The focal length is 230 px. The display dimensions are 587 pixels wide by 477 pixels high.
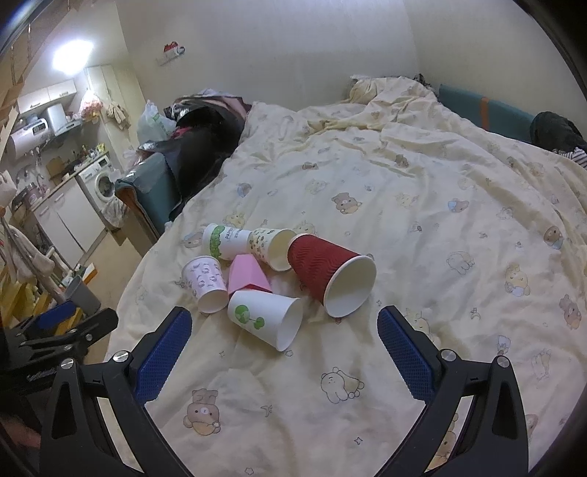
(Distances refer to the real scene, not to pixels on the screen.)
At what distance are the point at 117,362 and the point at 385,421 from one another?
0.830 ft

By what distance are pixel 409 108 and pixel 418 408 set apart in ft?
3.789

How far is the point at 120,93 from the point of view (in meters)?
1.998

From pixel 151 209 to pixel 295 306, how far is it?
464 millimetres

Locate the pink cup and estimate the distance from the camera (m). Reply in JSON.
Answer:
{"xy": [248, 273], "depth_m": 0.316}

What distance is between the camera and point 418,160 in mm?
517

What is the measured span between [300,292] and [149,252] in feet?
1.097

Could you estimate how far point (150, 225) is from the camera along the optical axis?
524mm

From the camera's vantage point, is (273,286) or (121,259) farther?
(121,259)

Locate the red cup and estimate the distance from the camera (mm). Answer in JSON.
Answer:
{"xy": [330, 275], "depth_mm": 250}

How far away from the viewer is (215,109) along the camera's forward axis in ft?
3.129

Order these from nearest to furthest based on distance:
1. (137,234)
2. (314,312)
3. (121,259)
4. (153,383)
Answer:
(153,383) → (314,312) → (137,234) → (121,259)

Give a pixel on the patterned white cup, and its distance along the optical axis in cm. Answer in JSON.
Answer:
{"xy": [206, 281], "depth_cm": 31.7}

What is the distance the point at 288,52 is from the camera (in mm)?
1085

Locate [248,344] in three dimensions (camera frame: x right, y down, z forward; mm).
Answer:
(-48, 137, 285)

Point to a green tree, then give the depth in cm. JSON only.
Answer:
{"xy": [266, 319], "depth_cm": 24.6}

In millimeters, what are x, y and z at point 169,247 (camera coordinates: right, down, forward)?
(-244, 7, 436)

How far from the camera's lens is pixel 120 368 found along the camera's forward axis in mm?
58

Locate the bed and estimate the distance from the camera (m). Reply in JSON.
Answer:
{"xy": [459, 228], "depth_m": 0.321}

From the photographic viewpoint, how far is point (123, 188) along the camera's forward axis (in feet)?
1.455

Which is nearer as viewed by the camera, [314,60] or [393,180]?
[393,180]

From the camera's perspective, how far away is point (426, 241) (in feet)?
1.047
